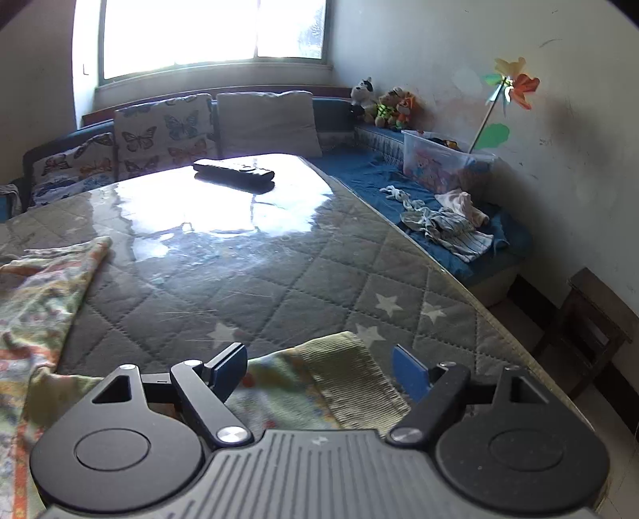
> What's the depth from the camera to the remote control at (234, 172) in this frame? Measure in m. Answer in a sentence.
In this image, the depth of the remote control at (234, 172) is roughly 0.44 m.
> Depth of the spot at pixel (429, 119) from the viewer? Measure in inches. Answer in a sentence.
In this image, the depth of the spot at pixel (429, 119) is roughly 58 in.
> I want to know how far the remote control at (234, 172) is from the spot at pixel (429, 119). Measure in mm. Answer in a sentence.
The distance from the remote control at (234, 172) to the spot at pixel (429, 119) is 1513 mm.
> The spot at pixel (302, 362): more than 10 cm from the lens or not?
Yep.
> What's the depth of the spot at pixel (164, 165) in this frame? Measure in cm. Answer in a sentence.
Along the camera's viewing axis, the spot at pixel (164, 165) is 140 cm out.
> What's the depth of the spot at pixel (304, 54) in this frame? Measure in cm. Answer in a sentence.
The camera is separated from the spot at pixel (304, 54) by 219 cm.
